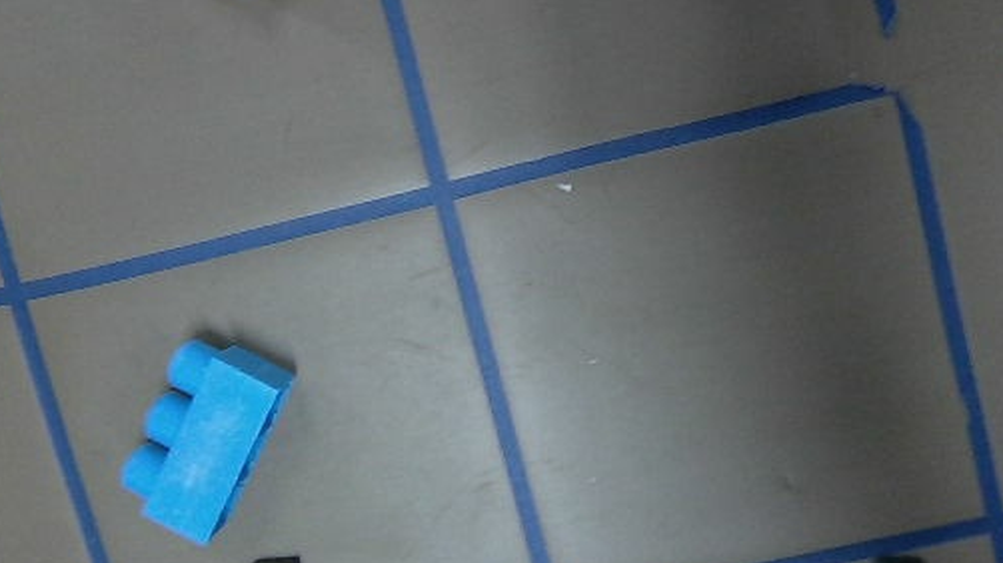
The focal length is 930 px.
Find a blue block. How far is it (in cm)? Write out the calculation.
Location: (206, 428)
Endpoints: (160, 523), (243, 350)
Span in the image = √((243 - 160)² + (523 - 350)²) = 192 px
True span ≈ 9.8 cm
Distance from the camera = focal length × true span / span in the image = 930 × 9.8 / 192 = 47.5 cm
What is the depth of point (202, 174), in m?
0.488
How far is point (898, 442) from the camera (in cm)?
48.5
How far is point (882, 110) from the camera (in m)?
0.468
